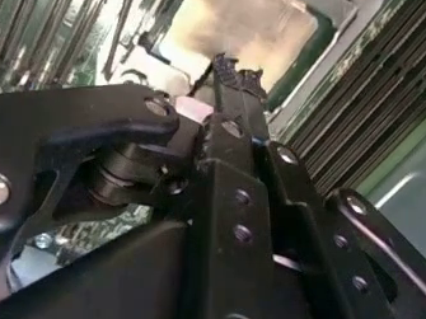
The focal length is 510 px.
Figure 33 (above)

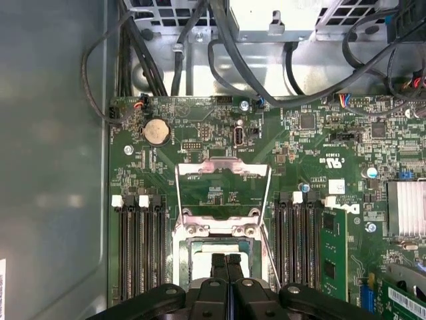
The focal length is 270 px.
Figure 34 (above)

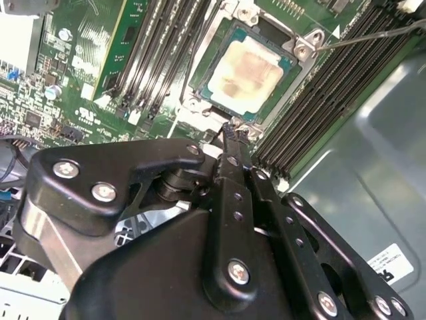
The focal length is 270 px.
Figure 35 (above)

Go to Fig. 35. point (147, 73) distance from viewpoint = 7.4 inches
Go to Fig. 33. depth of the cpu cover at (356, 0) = 6.5 inches
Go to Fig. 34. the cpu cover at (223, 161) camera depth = 8.2 inches
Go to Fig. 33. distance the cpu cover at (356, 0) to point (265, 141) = 2.6 inches
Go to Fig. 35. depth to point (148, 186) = 3.9 inches
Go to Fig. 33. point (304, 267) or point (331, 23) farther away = point (331, 23)
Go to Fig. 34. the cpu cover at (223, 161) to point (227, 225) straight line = 1.9 inches
